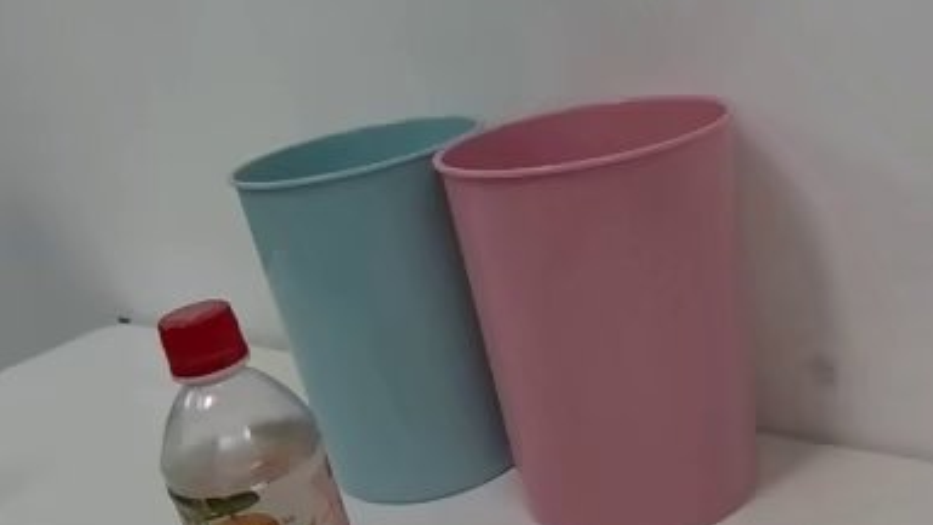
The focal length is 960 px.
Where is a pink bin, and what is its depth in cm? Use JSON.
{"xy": [608, 295], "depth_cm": 47.6}
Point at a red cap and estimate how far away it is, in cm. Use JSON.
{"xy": [198, 336], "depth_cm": 37.7}
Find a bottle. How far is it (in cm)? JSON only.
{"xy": [256, 489], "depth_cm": 38.8}
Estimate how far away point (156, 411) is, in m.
0.849
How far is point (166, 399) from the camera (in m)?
0.874
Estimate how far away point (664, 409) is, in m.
0.506
